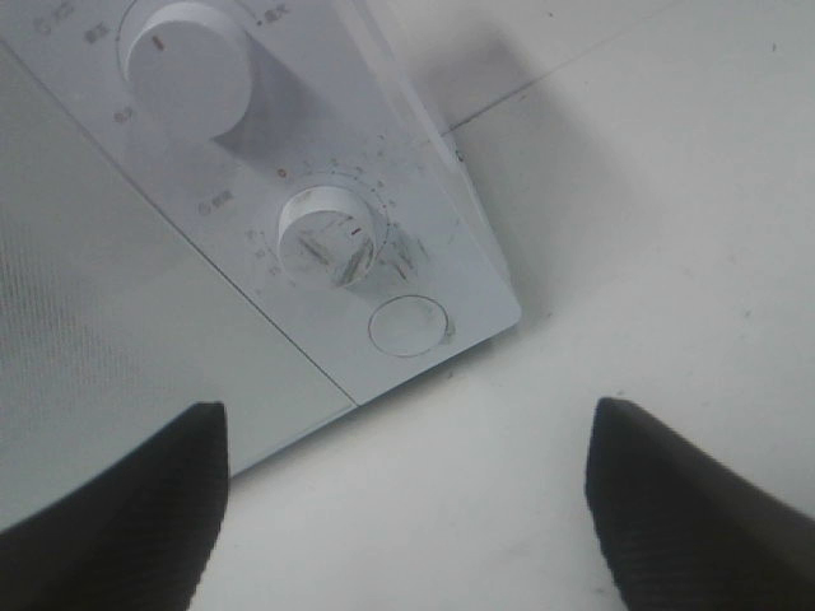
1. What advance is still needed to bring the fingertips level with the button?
That'd be 154 mm.
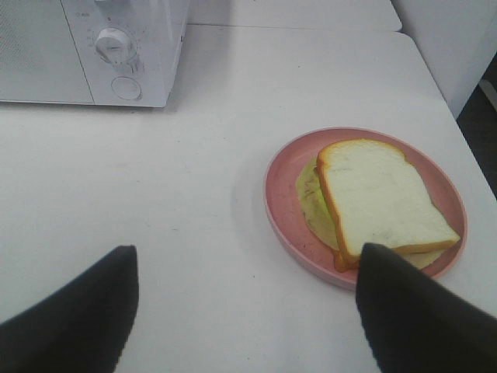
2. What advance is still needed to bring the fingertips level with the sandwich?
That'd be 240 mm.
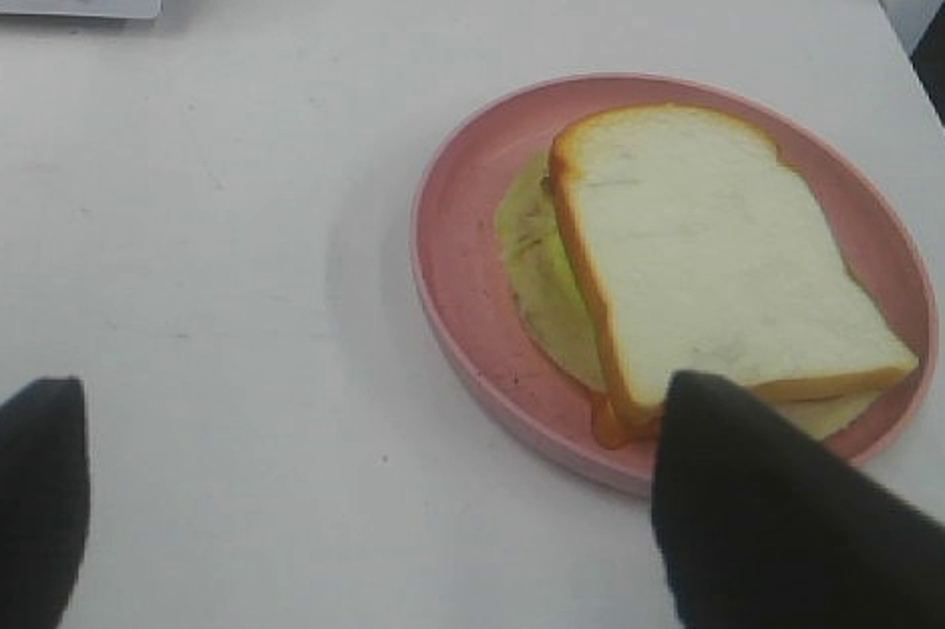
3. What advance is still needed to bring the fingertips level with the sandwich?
That'd be 244 mm.
